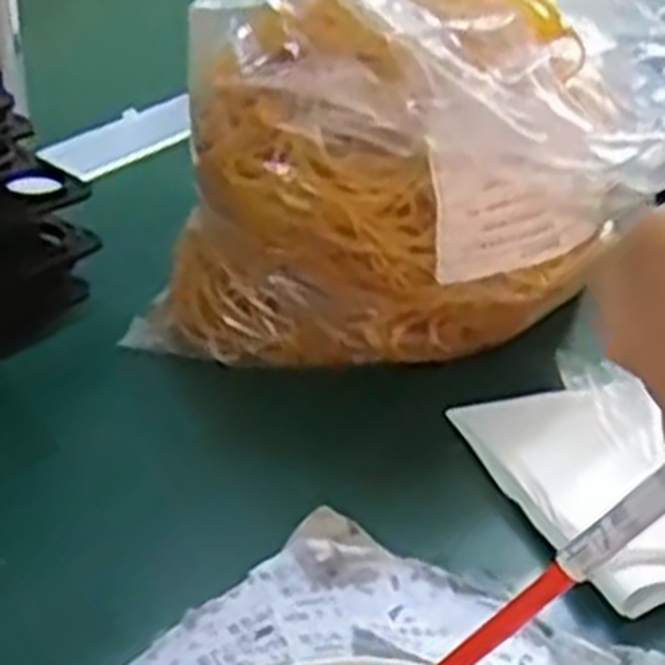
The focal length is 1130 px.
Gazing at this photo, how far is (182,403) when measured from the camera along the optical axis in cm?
43.3

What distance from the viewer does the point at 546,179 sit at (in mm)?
392

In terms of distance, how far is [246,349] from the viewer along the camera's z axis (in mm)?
437

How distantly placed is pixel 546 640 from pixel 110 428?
18.0 centimetres

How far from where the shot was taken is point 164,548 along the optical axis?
1.275 feet

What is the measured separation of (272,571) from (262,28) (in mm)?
194

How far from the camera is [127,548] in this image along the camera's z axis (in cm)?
38.2

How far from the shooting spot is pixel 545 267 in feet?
1.384

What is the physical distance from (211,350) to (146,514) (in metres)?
0.076

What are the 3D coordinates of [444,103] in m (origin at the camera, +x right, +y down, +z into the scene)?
(0.036, -0.072, 0.375)

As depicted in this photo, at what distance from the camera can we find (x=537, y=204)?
0.402 m

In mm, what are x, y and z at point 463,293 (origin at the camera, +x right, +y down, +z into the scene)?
(49, -14, 419)

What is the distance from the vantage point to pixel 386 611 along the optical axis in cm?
32.9

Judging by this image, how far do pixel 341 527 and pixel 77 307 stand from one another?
0.176 meters

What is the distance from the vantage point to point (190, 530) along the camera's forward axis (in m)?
0.397

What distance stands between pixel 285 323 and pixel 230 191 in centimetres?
5.3

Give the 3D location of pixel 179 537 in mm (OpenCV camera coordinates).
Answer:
(-54, 72, 393)
